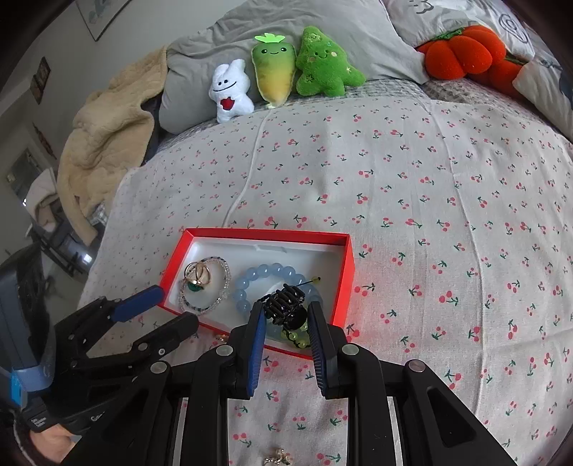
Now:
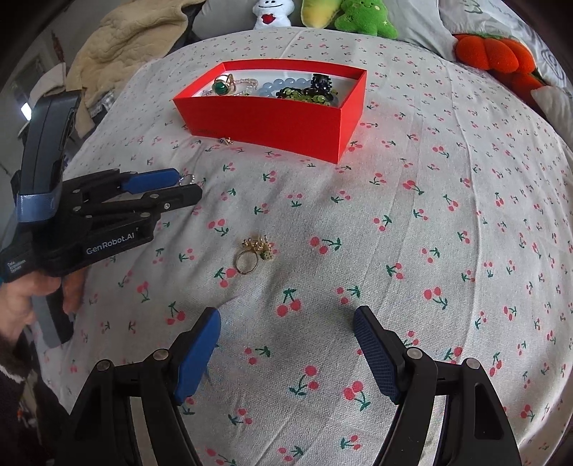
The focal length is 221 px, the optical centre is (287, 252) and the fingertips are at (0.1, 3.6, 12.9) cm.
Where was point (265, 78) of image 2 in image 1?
[237, 255]
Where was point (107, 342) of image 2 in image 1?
out of view
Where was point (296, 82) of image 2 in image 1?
[271, 270]
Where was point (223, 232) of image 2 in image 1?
[248, 444]
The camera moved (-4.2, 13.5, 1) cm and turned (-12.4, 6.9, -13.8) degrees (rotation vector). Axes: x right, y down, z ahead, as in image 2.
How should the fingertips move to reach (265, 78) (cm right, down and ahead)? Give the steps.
Same point in image 1: (237, 255)
Lens distortion: too large to triangulate
Depth ≈ 18.5 cm
Right of the camera ≈ -2.4 cm
Down from the camera ≈ -19.0 cm
From the fingertips = (right, down, depth) - fingertips = (-2.4, -19.0, 18.5) - (0.1, 3.6, 12.9) = (-2.5, -22.6, 5.6) cm
Between the fingers? no
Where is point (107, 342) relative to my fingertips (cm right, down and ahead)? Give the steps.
Same point in image 1: out of view, so can't triangulate
Depth ≈ 11.5 cm
Right of the camera ≈ -13.6 cm
Down from the camera ≈ 6.8 cm
From the fingertips = (right, down, depth) - fingertips = (-13.6, 6.8, 11.5) - (0.1, 3.6, 12.9) = (-13.7, 3.2, -1.4) cm
Between the fingers? no
